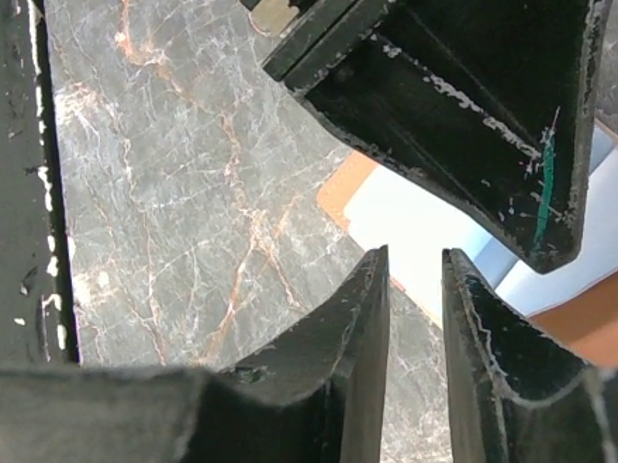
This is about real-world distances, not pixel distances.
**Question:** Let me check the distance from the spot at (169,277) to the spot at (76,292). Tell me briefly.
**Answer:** Straight line: 1.9 inches.

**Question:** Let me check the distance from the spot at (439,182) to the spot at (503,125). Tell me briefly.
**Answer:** Straight line: 0.8 inches.

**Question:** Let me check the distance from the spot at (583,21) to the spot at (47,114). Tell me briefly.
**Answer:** Straight line: 11.8 inches.

